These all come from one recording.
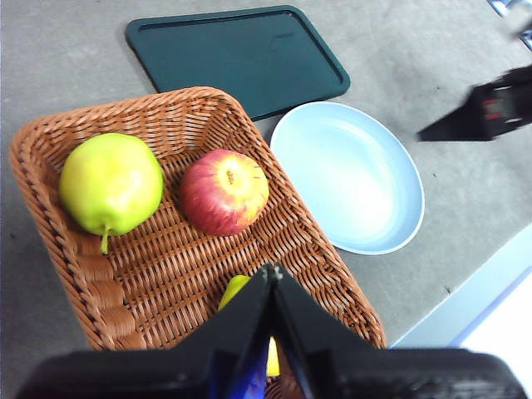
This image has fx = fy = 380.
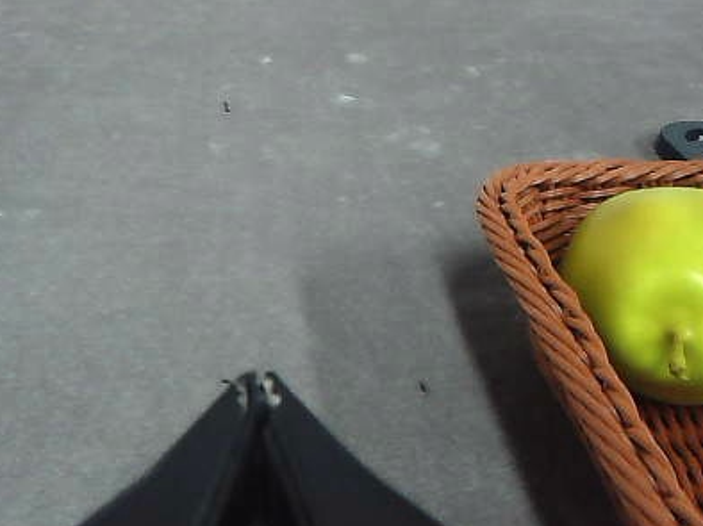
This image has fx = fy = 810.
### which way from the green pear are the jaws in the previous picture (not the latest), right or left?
Right.

